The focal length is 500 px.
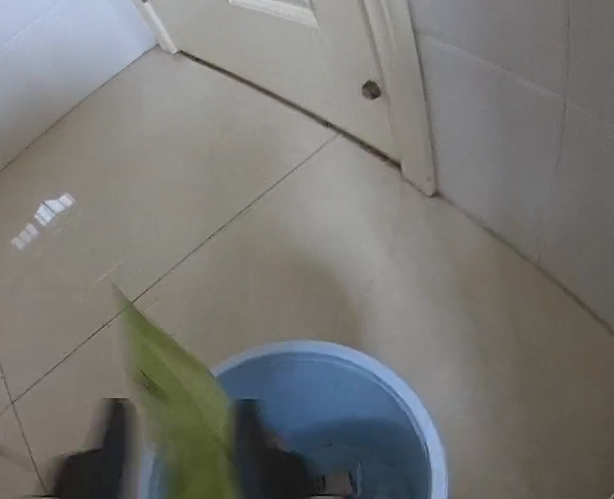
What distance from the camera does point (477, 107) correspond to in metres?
0.584

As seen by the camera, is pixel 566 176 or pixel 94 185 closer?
pixel 566 176

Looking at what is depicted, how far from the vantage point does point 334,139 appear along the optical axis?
3.102ft

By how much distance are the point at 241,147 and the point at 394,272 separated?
439mm

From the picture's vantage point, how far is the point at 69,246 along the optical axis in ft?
3.235

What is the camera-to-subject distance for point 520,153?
0.574 m

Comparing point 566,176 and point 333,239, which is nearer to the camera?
point 566,176

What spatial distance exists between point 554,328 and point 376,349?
265 mm

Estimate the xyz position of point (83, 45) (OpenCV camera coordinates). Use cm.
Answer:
(-61.0, -61.0, 125.1)

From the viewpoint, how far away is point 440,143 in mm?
712

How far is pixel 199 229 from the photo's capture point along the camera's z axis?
0.909 metres

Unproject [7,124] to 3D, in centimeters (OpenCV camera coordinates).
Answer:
(-83.5, -38.2, 121.3)

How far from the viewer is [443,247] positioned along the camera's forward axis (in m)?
0.756

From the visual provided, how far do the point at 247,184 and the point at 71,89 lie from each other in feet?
2.480

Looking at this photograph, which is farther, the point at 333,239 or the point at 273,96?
the point at 273,96

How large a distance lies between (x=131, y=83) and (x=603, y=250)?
124.2 cm

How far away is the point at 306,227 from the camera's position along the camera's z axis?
0.844 metres

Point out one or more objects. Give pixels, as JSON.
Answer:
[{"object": "green packet", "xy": [193, 457]}]
